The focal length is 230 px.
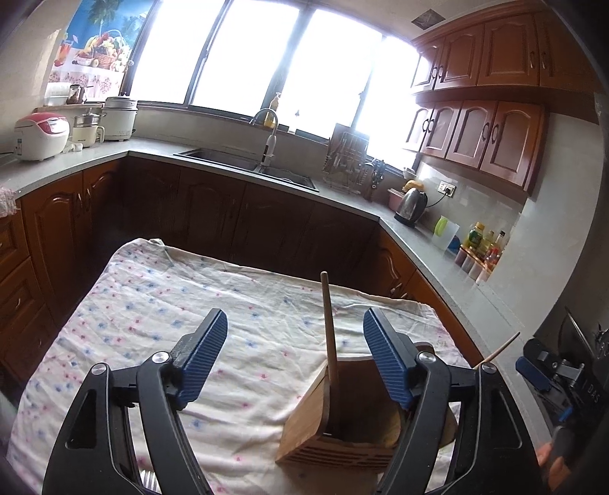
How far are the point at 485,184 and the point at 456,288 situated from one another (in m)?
0.81

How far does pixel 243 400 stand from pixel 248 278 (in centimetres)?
25.2

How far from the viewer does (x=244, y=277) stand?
0.46 meters

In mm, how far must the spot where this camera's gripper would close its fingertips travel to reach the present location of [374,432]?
156

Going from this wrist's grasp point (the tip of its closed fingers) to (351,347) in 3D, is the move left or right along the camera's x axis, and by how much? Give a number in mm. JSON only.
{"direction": "right", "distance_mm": 105}

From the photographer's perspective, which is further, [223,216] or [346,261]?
[346,261]

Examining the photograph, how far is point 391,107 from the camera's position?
1569 millimetres

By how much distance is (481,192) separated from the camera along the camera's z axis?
3.437 ft

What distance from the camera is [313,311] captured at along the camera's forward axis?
17.51 inches

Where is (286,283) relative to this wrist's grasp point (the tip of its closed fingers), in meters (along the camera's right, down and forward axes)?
(-0.014, 0.033, 0.346)

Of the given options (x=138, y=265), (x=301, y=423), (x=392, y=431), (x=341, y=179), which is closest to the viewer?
(x=392, y=431)

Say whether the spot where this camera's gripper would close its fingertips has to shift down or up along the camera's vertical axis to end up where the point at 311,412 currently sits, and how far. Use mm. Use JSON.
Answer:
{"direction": "down", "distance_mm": 105}

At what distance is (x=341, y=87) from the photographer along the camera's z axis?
1.50 meters

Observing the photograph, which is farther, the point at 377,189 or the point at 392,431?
the point at 377,189

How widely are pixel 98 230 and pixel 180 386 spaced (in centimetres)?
129.2

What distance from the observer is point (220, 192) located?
1115 millimetres

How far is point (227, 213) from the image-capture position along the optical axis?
1.17m

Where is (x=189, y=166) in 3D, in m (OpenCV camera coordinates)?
(-0.515, -0.411, 1.035)

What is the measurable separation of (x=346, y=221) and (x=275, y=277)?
0.82m

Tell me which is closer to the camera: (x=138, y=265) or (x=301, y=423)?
(x=301, y=423)

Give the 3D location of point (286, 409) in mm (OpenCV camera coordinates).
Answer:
(-9, 207, 255)

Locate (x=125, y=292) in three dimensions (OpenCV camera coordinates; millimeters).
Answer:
(-285, 72, 320)

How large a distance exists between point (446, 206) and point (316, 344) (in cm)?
148.5

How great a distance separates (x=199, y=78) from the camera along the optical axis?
4.595 ft

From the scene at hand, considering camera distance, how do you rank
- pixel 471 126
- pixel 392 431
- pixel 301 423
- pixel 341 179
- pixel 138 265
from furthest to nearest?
pixel 341 179
pixel 471 126
pixel 138 265
pixel 301 423
pixel 392 431

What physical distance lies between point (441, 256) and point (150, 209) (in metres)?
1.53

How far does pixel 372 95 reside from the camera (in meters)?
1.53
